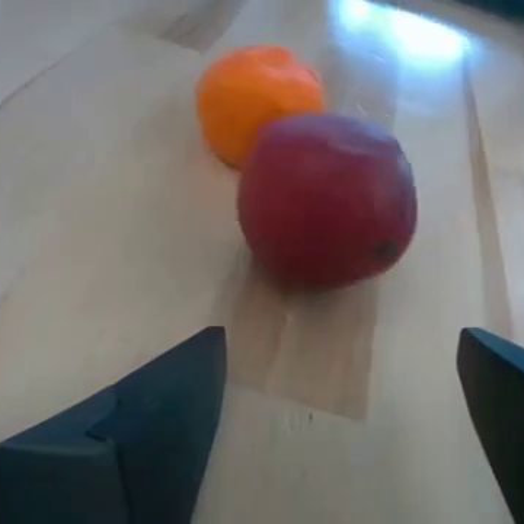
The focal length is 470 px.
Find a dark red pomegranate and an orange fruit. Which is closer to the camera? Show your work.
Dark red pomegranate: pixel (328, 201), depth ≈ 11.0 cm
Orange fruit: pixel (261, 88), depth ≈ 14.5 cm
Compare the depths: 11.0 < 14.5
Closer: dark red pomegranate
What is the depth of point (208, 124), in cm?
15.4
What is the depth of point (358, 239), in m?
0.113
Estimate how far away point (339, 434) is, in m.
0.108
